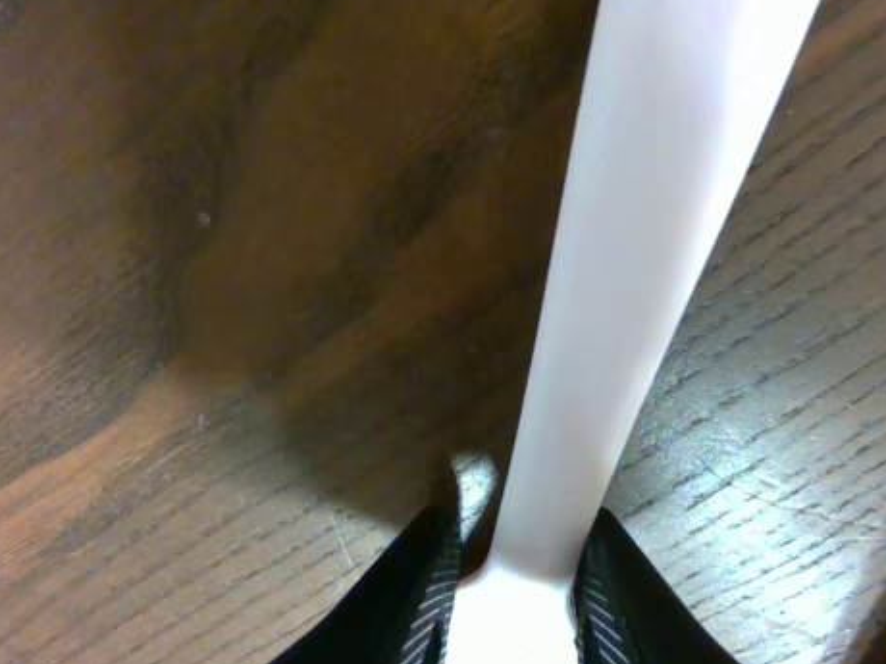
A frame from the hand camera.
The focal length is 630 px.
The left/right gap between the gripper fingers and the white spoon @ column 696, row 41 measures 0.020 metres right.
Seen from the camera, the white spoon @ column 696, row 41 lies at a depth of 0.068 metres.
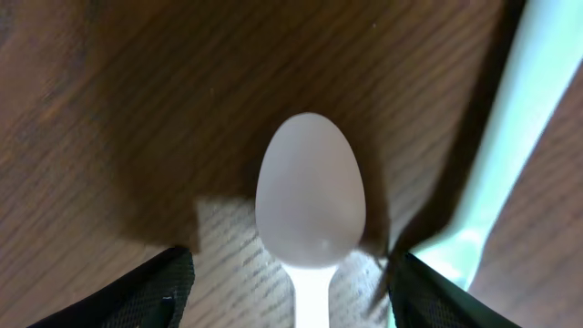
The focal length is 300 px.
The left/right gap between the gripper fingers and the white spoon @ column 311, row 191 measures 0.007 metres right.
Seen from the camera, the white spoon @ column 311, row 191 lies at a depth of 0.090 metres.
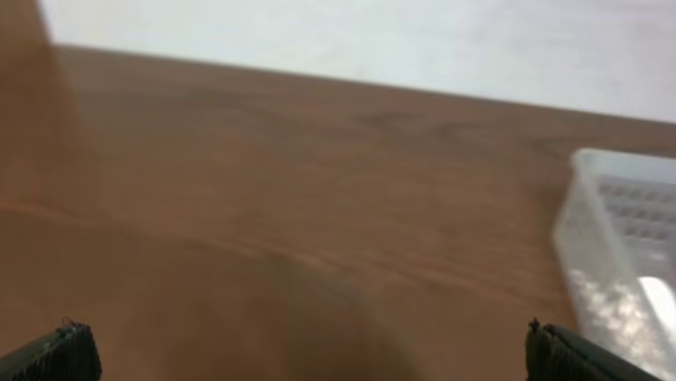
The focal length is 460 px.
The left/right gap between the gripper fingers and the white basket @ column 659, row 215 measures 0.308 metres right.
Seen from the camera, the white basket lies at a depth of 0.399 metres.
